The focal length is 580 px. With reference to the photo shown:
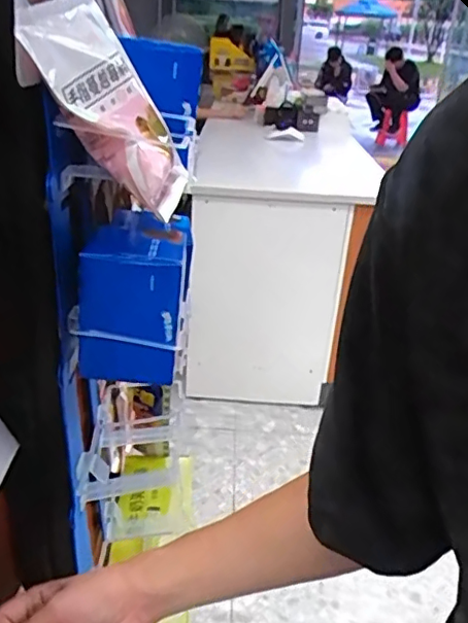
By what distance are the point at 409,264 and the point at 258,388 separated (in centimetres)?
187.7

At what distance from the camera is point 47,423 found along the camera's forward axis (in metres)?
0.544

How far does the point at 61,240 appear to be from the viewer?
0.484 m

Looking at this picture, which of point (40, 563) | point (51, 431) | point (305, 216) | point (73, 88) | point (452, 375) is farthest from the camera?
point (305, 216)

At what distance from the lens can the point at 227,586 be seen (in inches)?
18.36

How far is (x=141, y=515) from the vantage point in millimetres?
870

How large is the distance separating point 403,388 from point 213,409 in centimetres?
194.8

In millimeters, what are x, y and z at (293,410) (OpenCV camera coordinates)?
(214, 358, 2125)

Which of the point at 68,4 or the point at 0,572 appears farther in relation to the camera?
the point at 0,572

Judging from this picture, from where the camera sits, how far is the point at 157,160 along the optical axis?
0.434 meters

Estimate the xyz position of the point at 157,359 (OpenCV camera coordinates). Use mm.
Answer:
(-64, 40, 481)

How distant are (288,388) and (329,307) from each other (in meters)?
0.338

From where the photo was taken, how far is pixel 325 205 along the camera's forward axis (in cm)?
190.9

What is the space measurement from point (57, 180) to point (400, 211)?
10.89 inches

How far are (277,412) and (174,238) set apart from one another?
1.689 metres

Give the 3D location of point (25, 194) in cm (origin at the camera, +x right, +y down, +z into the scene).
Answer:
(-15.8, -8.9, 43.6)

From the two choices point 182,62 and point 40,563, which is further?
point 40,563

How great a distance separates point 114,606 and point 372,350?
1.008ft

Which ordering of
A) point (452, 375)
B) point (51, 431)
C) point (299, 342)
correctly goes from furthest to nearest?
point (299, 342) → point (51, 431) → point (452, 375)

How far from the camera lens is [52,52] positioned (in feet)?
1.268

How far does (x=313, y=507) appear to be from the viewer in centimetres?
42.2

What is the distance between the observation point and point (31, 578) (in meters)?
0.622
